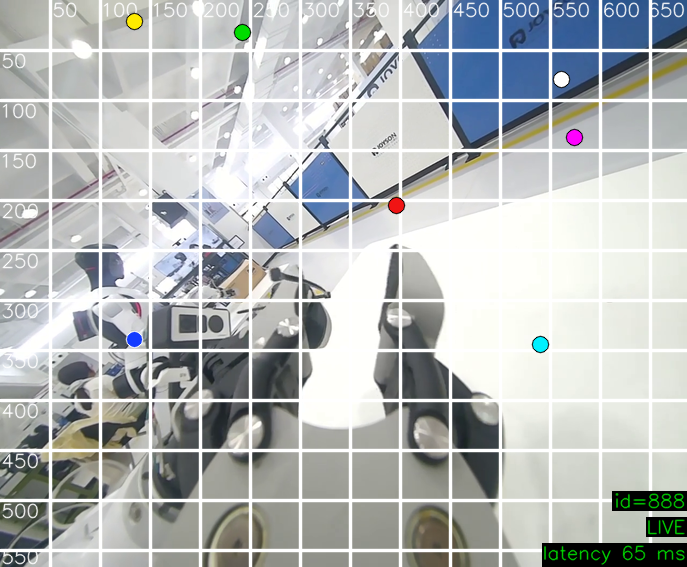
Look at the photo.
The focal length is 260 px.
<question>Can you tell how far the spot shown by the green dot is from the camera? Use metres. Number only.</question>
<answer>4.57</answer>
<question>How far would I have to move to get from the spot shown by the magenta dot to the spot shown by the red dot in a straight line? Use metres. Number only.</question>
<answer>1.46</answer>
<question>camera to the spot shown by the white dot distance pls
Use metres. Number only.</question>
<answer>1.62</answer>
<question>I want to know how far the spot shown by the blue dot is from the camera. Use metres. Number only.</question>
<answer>1.28</answer>
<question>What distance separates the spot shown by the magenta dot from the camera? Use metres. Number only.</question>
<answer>1.45</answer>
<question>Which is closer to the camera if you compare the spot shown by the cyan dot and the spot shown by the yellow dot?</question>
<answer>spot shown by the cyan dot</answer>
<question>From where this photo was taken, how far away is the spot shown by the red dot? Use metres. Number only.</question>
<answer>2.66</answer>
